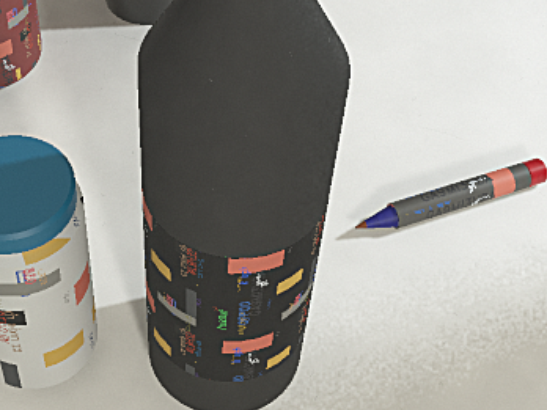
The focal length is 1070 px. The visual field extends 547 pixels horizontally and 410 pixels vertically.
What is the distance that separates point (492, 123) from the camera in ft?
2.438

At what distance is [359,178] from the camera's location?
27.77 inches

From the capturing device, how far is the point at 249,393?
1.902 feet

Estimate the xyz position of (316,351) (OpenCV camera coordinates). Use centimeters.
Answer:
(2.5, 8.4, 62.6)

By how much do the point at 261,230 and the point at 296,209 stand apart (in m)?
0.017

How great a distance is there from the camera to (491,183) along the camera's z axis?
68.9cm

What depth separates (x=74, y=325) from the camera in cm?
56.3

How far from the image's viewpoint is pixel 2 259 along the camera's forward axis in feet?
1.623

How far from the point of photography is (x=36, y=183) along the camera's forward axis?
19.74 inches

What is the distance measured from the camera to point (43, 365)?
22.54 inches

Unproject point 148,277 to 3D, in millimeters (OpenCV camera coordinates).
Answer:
(-63, 36, 537)

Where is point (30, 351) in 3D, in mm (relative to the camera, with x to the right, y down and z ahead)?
(-127, 76, 558)

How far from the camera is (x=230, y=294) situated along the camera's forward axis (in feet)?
1.630
